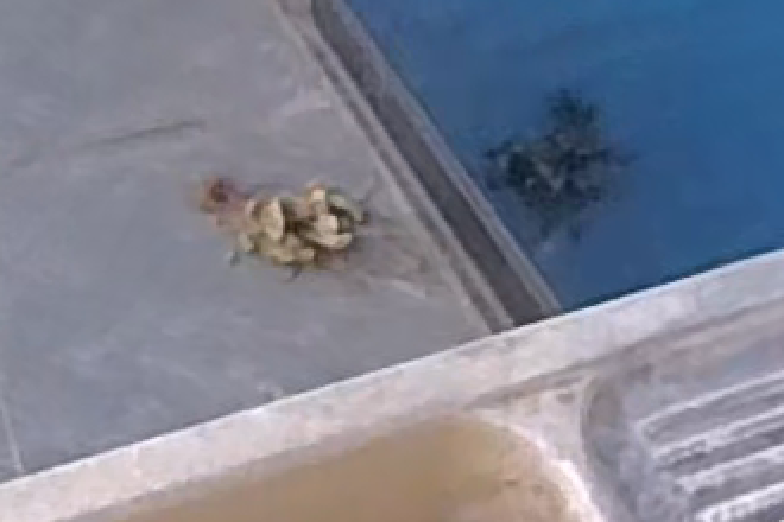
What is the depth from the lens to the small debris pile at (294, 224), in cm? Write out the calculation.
Edge pixels: (200, 206), (368, 216)
Actual size parallel to the image plane ≈ 21.3 cm
Apparent size = sqrt((368 - 200)^2 + (216 - 206)^2) = 168 px
Focal length ≈ 1430 px
Distance from the camera = focal length * actual size / apparent size = 1430 * 21.3 / 168 = 181.3 cm
